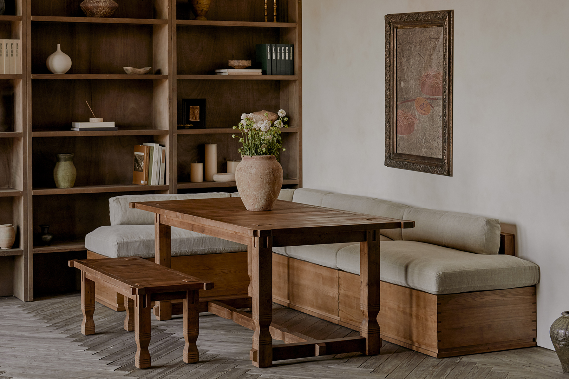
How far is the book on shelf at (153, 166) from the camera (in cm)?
579.7
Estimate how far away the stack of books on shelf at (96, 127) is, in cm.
558.6
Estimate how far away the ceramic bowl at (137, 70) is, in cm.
571.5
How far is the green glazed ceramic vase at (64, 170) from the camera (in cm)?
553.5
